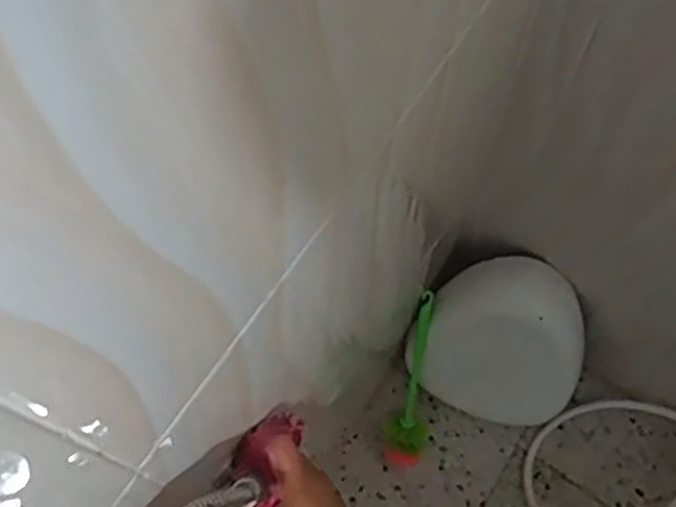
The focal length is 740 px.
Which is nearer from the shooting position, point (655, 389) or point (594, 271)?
point (594, 271)

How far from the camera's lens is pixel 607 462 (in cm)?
134.5

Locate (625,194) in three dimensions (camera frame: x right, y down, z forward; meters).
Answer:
(0.363, -0.076, 0.951)

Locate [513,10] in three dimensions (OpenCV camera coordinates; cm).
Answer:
(18.9, -26.0, 78.3)

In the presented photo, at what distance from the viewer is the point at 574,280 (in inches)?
46.40

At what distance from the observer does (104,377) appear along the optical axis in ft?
1.022

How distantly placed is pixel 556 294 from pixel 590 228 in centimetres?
12.2

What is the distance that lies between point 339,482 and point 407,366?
0.234 metres

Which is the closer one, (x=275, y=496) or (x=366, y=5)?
(x=275, y=496)

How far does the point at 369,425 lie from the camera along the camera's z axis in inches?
53.66

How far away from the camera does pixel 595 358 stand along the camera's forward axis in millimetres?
1352

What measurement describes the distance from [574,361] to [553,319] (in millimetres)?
96

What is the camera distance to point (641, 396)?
51.71 inches

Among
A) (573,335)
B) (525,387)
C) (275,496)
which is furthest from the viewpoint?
(525,387)

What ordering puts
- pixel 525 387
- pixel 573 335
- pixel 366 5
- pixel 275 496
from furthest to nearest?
pixel 525 387 > pixel 573 335 > pixel 366 5 > pixel 275 496

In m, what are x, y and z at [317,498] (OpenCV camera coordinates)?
(-0.016, 0.180, 0.564)

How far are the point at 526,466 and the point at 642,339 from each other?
1.032ft

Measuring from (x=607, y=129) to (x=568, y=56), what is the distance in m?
0.114

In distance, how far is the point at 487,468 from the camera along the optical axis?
1.340m

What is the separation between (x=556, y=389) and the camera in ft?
4.015

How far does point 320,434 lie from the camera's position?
4.417 feet

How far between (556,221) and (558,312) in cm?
13.6

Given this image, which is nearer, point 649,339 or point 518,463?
point 649,339
